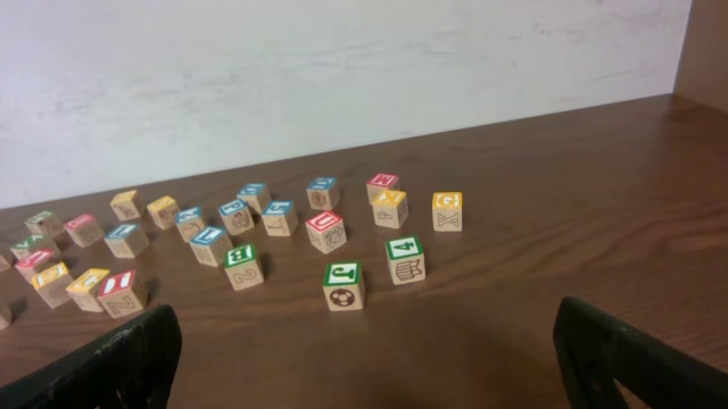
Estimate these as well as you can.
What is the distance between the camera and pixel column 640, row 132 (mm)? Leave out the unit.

508

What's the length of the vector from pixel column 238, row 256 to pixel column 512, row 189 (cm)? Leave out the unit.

31.9

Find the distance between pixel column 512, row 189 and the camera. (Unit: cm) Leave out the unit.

44.1

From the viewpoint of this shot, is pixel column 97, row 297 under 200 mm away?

no

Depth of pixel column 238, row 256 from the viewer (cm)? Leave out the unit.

36.0

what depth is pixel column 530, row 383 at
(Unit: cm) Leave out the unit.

24.0

